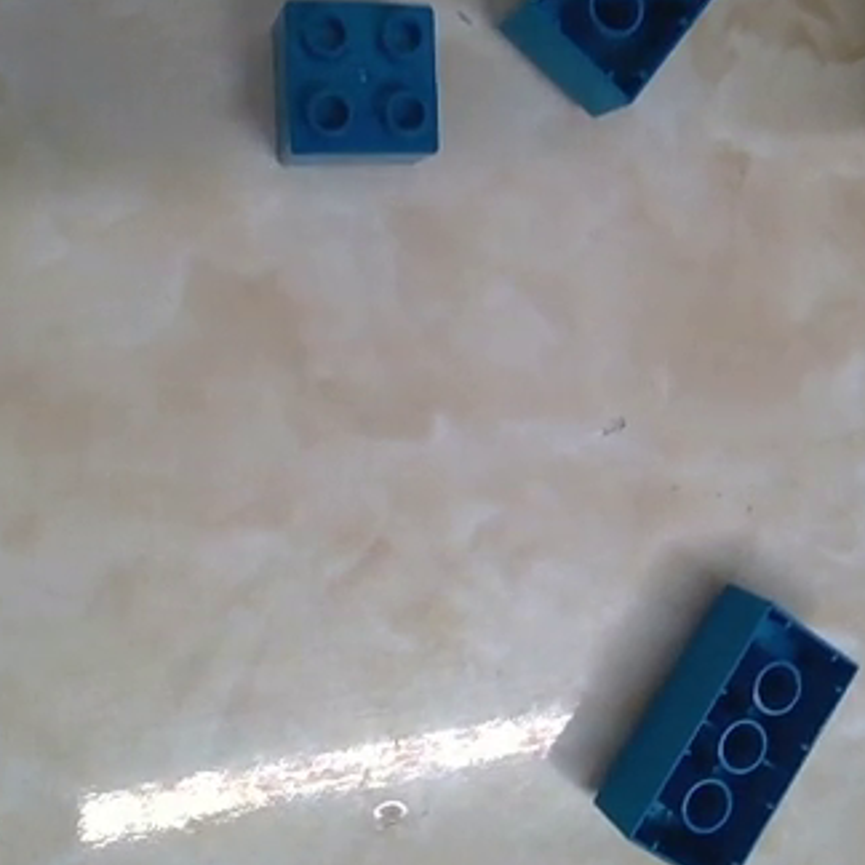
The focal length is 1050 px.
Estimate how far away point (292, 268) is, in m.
0.233
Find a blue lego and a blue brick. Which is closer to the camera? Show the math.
Blue lego: at (353, 60), depth ≈ 21.6 cm
Blue brick: at (714, 754), depth ≈ 24.5 cm
Depths: 21.6 < 24.5
Closer: blue lego
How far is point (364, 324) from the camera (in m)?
0.238
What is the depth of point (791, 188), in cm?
26.9
